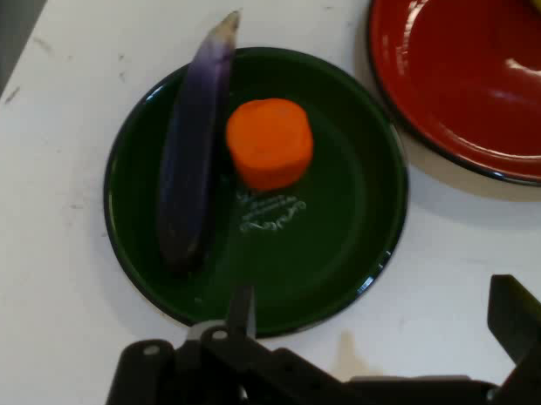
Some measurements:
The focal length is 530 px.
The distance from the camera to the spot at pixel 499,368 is 359 mm.
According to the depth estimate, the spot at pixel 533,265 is 379 mm from the camera.
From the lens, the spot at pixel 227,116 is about 426 mm away.
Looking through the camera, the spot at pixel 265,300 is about 383 mm away.
